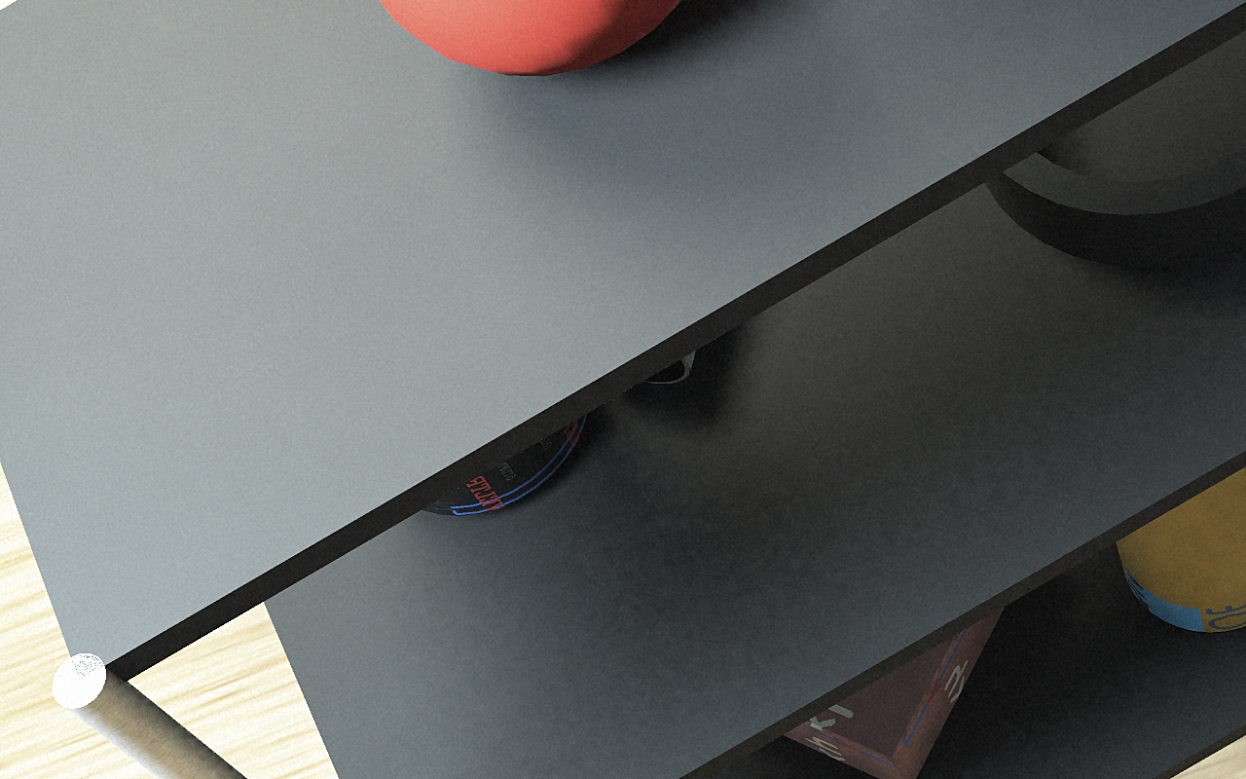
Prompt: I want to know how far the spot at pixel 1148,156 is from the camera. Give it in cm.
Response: 60.3 cm.

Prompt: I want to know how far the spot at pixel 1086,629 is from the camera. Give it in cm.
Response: 71.9 cm.

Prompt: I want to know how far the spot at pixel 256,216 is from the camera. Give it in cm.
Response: 46.5 cm.

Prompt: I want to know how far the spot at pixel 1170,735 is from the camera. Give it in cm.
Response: 69.5 cm.

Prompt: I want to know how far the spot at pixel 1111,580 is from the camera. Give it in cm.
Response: 72.4 cm.

